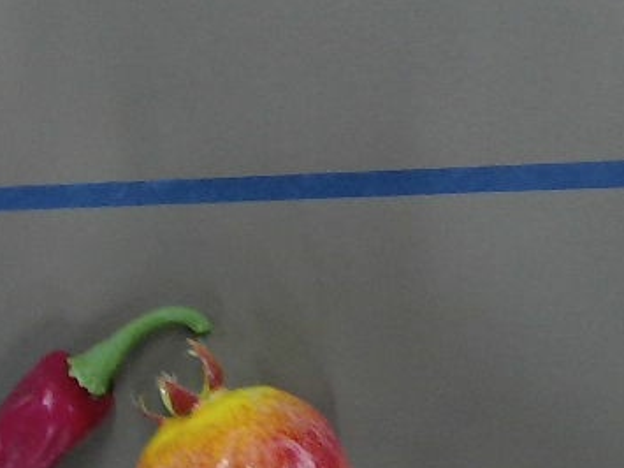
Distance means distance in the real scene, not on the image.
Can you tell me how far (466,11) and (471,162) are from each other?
0.185ft

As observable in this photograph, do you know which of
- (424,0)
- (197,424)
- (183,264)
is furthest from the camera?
(183,264)

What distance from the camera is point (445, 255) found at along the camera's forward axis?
30.8 cm

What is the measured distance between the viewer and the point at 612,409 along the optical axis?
0.997ft

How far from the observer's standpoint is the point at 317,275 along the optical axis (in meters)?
0.316

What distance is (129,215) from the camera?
326 mm

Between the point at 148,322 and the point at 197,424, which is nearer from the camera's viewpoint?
the point at 197,424

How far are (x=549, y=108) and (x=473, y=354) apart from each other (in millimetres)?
96

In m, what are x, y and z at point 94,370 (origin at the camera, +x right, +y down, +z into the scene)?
(-0.082, 0.051, 0.312)

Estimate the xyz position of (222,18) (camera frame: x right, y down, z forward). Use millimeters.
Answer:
(-35, -84, 311)

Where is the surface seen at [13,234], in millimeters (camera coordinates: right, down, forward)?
(-122, 0, 335)

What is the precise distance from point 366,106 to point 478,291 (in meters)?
0.082

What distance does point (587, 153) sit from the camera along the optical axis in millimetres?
294

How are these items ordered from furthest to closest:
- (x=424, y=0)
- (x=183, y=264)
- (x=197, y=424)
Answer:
(x=183, y=264), (x=424, y=0), (x=197, y=424)

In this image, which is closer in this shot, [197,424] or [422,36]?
[197,424]

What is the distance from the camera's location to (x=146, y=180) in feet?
1.061

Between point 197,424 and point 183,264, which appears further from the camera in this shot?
point 183,264

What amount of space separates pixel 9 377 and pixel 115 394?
46 mm

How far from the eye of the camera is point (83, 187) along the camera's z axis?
0.328m

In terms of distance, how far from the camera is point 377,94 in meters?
0.305

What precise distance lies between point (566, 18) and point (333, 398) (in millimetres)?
169

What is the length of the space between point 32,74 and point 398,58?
0.148 m

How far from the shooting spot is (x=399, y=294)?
31.2 cm
